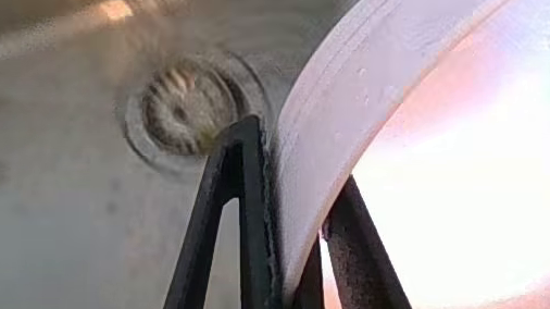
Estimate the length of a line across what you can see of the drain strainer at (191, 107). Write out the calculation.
Real size ≈ 11.9 cm
Edges: (133, 150), (248, 66)
Apparent size = √((248 - 133)² + (150 - 66)²) = 142 px
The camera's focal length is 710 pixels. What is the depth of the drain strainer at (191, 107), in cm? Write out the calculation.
Depth = focal length · real size / apparent size = 710 · 11.9 / 142 = 59.5 cm
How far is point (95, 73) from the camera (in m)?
0.563
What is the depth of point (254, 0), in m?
0.598
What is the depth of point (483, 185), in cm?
18.8
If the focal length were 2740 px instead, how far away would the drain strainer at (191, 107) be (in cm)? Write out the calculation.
Depth = focal length · real size / apparent size = 2740 · 11.9 / 142 = 229.6 cm
